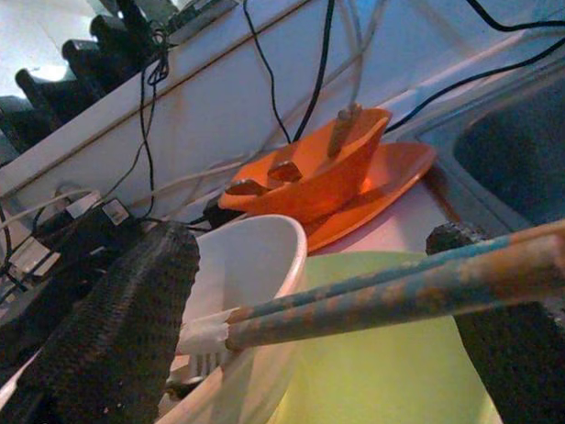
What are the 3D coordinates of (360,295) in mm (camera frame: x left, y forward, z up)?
(-14, 69, -16)

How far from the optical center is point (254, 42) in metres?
0.465

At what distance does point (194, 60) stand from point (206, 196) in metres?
0.194

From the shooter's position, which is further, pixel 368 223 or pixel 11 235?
pixel 11 235

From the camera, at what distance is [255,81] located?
483 mm

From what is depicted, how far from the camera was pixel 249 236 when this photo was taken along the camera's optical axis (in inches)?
7.65

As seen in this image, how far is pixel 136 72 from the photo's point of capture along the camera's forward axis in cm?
57.3

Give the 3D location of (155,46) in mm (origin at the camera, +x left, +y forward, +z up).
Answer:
(149, 434, 194)

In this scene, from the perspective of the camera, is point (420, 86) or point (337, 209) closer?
point (337, 209)

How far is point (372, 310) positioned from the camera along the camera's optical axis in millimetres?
67

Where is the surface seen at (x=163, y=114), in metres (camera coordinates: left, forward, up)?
(0.169, 0.527, 0.139)

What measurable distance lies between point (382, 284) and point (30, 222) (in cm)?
72.6

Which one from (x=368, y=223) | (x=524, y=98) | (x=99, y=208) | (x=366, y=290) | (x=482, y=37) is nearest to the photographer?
(x=366, y=290)

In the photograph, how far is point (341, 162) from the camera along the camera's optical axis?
0.288m

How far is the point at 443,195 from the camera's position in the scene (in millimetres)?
273

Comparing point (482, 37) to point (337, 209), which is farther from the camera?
point (482, 37)

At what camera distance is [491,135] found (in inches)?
14.87

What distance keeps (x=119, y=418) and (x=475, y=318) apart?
0.225ft

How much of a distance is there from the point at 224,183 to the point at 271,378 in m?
0.453

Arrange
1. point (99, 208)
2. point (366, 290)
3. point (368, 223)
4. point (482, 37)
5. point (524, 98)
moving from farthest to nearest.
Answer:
point (99, 208) → point (482, 37) → point (524, 98) → point (368, 223) → point (366, 290)

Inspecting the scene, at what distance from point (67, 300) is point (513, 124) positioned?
502 mm

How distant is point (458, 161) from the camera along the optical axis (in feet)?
1.131

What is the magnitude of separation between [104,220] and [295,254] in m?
0.472
